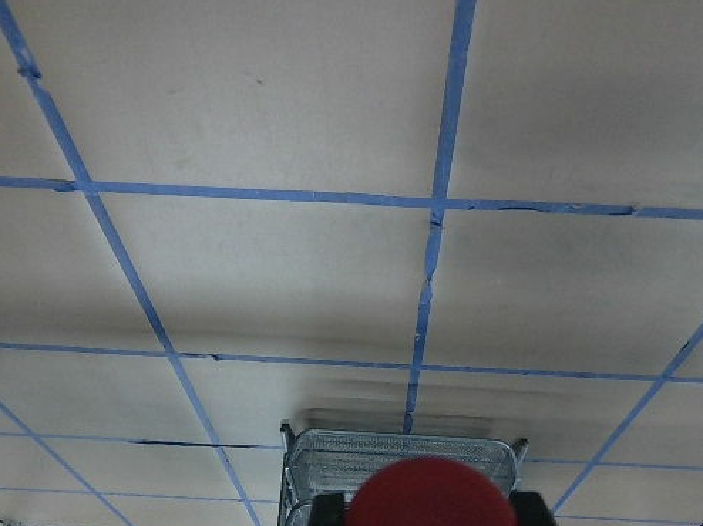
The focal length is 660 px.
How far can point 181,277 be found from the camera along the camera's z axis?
541 mm

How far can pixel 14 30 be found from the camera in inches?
14.29

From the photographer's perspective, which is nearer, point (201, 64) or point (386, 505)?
point (386, 505)

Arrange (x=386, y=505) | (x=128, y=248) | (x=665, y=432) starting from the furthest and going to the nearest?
(x=665, y=432), (x=128, y=248), (x=386, y=505)

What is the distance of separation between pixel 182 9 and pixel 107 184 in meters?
0.155

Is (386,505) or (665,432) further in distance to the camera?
(665,432)

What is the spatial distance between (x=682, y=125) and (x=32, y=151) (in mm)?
400

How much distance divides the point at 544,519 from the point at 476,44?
0.272 metres

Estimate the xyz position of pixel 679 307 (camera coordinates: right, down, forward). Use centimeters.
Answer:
(26.6, 3.6, 52.5)

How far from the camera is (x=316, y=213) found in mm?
465

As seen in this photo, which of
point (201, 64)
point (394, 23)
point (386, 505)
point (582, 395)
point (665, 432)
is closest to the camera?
point (386, 505)

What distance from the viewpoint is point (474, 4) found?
33.0 centimetres

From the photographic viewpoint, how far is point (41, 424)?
0.821 meters

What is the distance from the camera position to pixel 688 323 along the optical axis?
542 millimetres

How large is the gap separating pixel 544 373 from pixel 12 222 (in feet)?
1.565

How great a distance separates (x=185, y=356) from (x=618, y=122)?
1.474 feet

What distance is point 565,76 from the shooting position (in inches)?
14.13

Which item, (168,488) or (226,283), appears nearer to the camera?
(226,283)

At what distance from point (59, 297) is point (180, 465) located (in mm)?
421

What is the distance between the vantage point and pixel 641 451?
768mm

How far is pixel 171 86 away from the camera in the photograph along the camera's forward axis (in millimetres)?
385

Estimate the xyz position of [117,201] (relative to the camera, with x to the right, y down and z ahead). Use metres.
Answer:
(-0.163, -0.043, 0.470)

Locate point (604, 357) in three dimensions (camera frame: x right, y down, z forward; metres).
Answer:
(0.232, 0.087, 0.597)
